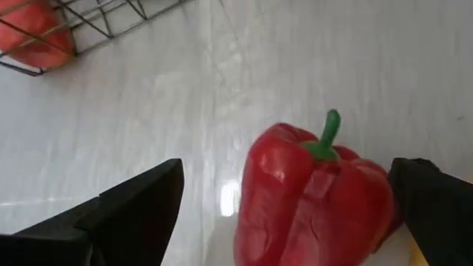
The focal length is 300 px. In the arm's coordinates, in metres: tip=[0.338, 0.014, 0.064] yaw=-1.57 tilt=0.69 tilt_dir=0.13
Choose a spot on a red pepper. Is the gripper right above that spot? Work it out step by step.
Red pepper: pixel (312, 201)
Going straight down, the gripper lands at: (288, 176)
Offset right in the image ≈ 0.009 m
Offset up in the image ≈ -0.009 m
Image right, in the arm's axes = (cos(yaw), sin(yaw)) = (cos(-1.57), sin(-1.57)) = (0.001, -1.000)
Image up, in the arm's axes = (-sin(yaw), cos(yaw)) = (1.000, 0.001)
Move = offset right · image right + offset up · image up = 0.009 · (0.001, -1.000) + (-0.009) · (1.000, 0.001) = (-0.009, -0.009) m
Goal = tip + move = (0.338, 0.014) + (-0.009, -0.009) = (0.329, 0.005) m
Distance to move = √((-0.009)² + (-0.009)²) = 0.013 m
Lined up (within 0.02 m)? 0.013 < 0.02, so yes
